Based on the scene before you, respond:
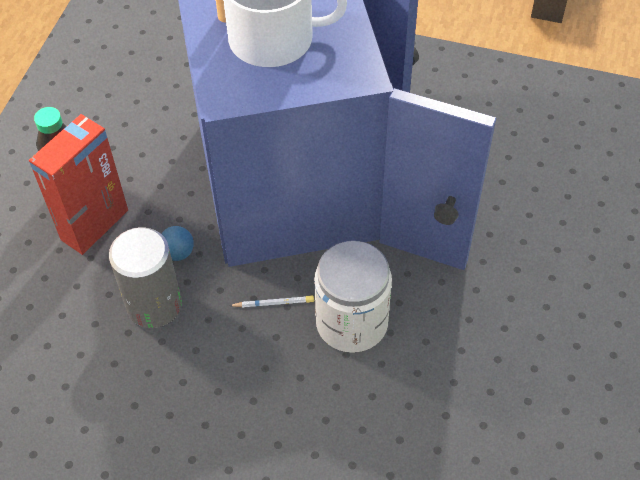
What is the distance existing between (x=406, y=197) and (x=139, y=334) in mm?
353

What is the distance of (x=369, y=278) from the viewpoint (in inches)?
43.26

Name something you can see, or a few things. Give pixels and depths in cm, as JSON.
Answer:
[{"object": "jar", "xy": [352, 296], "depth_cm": 108.6}, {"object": "pencil", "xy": [274, 301], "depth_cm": 121.3}]

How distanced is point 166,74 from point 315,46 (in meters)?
0.41

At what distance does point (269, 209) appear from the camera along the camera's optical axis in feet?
3.83

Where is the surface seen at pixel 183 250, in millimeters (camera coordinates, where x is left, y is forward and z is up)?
(165, 1228, -13)

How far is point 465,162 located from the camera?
1075 millimetres

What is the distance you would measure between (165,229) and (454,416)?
0.41 meters

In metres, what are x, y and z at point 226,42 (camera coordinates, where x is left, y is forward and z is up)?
(0.100, 1.086, 0.211)

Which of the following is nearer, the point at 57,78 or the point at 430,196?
the point at 430,196

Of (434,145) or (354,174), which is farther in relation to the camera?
(354,174)

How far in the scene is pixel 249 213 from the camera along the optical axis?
1.17 metres

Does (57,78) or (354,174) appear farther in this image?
(57,78)

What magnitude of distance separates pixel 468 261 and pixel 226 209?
0.31 m

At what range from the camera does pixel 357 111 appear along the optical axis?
1.06 metres

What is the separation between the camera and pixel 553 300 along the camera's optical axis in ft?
3.99

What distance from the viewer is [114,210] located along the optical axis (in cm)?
127.0

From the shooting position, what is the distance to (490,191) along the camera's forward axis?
4.293ft
